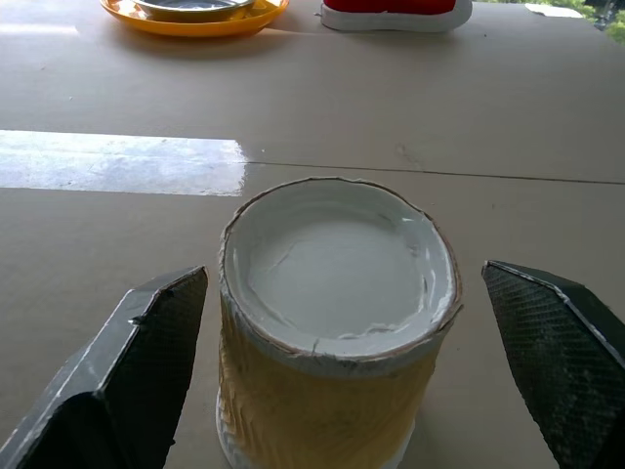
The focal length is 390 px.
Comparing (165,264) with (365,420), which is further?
(165,264)

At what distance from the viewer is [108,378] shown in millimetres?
58

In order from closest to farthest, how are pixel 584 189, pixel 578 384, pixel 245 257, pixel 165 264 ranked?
pixel 578 384, pixel 245 257, pixel 165 264, pixel 584 189

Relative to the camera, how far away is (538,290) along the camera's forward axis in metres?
0.077

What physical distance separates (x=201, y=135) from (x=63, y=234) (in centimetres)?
10.3

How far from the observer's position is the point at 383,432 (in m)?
0.090

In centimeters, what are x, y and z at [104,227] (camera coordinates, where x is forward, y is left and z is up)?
(18.2, 9.5, 0.5)

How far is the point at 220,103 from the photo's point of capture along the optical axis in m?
0.278

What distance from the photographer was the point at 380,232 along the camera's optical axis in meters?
0.097

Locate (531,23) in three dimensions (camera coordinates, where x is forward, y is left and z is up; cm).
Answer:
(47.6, -28.1, 26.6)

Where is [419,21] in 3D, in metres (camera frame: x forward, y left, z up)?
(0.403, -0.119, 0.227)

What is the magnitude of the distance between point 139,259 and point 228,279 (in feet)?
0.339

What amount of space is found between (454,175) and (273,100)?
14.1 centimetres

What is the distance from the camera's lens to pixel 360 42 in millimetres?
390

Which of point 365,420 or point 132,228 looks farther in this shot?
point 132,228

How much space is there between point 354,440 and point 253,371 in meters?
0.028

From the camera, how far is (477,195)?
0.215 meters

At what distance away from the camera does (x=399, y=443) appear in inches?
4.10

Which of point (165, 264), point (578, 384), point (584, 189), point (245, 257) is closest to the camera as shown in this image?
point (578, 384)

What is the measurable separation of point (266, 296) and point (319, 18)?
0.441m

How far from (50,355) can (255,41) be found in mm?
336

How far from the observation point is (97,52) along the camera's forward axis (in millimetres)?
342

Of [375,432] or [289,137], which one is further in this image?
[289,137]
